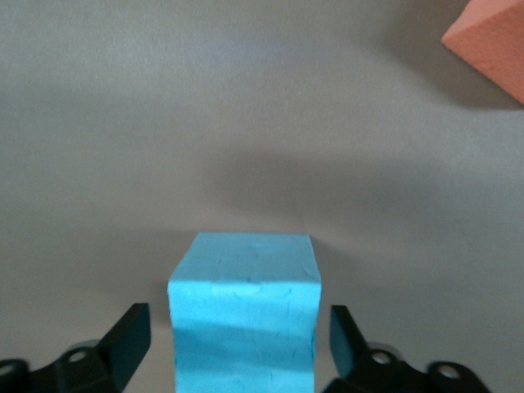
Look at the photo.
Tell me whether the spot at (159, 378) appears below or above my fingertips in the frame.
below
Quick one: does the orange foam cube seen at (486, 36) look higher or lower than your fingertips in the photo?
higher
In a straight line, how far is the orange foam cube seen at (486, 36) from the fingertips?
16.4 cm
